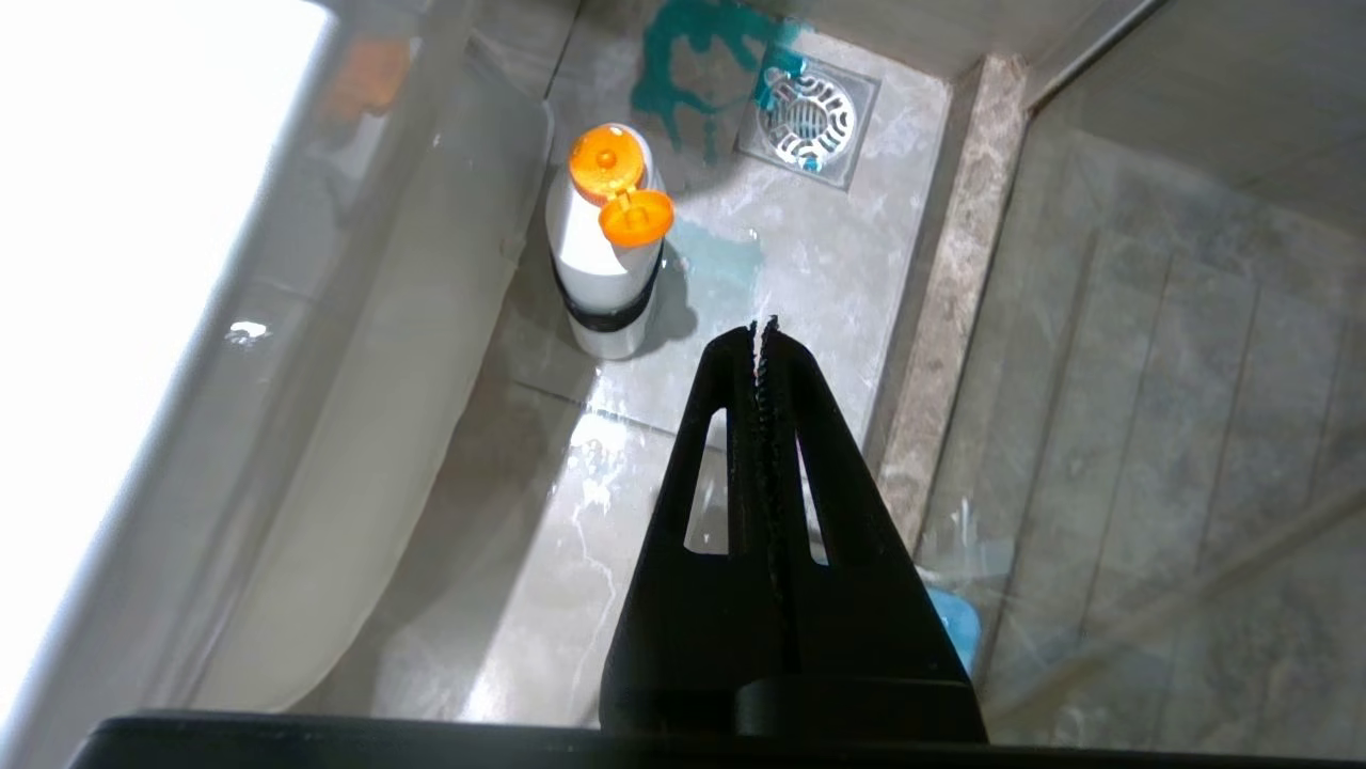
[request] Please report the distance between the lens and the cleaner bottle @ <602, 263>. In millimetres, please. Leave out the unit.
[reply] 317
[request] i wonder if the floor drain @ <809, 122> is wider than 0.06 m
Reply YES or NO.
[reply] YES.
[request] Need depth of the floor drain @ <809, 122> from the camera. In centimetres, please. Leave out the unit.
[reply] 58.7
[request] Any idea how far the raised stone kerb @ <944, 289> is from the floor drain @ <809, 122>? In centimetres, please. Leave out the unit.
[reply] 18.8
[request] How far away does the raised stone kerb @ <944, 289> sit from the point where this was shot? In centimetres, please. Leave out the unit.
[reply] 52.7
